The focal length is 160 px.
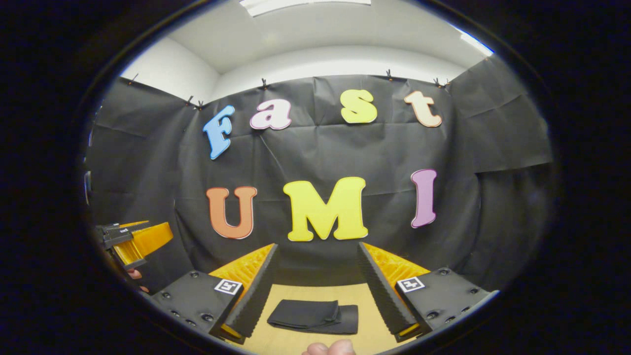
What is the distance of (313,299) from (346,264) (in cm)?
26.7

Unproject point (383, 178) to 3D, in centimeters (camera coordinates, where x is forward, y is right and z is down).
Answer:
(69.4, 31.0, -1.4)

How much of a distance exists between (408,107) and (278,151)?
2.736 ft

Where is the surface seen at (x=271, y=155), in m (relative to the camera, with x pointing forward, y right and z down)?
(0.753, -0.224, -0.148)

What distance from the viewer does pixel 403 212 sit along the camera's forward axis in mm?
650

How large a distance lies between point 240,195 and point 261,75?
163.7 cm

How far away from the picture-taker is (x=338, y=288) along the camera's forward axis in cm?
65.1

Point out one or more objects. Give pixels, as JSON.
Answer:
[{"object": "table", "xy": [365, 325]}]

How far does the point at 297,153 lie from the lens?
74.6 centimetres

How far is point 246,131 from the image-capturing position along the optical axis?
2.633 feet

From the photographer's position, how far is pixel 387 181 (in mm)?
690

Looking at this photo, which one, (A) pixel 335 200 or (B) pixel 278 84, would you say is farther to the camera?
(B) pixel 278 84

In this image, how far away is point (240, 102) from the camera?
870 mm

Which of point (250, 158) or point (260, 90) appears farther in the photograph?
point (260, 90)

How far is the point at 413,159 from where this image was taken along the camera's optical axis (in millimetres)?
696

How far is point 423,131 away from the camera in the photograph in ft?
2.36

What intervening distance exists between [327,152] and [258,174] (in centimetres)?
35.8

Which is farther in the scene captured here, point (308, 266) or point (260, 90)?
point (260, 90)
